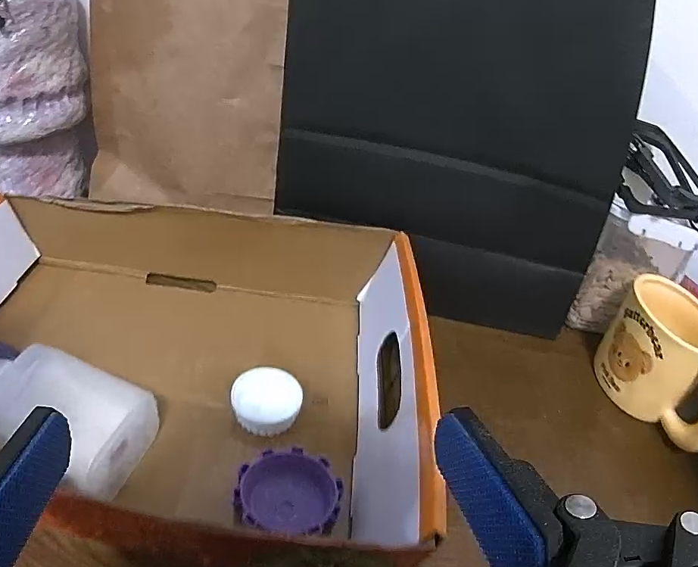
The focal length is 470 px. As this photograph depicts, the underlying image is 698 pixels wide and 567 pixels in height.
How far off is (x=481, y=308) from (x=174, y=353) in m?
0.23

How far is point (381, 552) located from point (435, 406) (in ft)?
0.23

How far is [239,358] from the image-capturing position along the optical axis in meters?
0.29

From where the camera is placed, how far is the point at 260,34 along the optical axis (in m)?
0.32

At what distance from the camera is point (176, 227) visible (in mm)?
319

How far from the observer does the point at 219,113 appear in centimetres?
34.4

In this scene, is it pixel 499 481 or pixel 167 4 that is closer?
pixel 499 481

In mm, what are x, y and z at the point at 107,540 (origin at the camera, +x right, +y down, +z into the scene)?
(-103, 119, 166)

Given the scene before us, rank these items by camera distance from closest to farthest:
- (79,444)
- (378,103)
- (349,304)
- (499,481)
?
(499,481)
(79,444)
(378,103)
(349,304)

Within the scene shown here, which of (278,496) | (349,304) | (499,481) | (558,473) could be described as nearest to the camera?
(499,481)

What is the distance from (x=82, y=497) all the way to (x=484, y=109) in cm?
30.5

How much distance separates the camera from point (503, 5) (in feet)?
0.81

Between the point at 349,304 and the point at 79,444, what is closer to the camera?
the point at 79,444

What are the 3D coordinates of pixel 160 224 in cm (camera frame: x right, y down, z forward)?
(-13.7, -4.4, 31.8)

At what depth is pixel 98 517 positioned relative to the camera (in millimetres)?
144

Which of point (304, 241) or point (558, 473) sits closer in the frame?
point (558, 473)

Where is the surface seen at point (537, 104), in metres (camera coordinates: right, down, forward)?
(0.129, -0.115, 0.275)

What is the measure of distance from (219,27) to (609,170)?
30.9 cm

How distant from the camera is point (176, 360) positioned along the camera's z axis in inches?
11.11

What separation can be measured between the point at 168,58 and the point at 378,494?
1.149 ft

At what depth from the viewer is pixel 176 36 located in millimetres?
321

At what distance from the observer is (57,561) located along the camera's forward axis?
0.16 meters

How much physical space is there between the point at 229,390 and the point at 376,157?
18.3cm
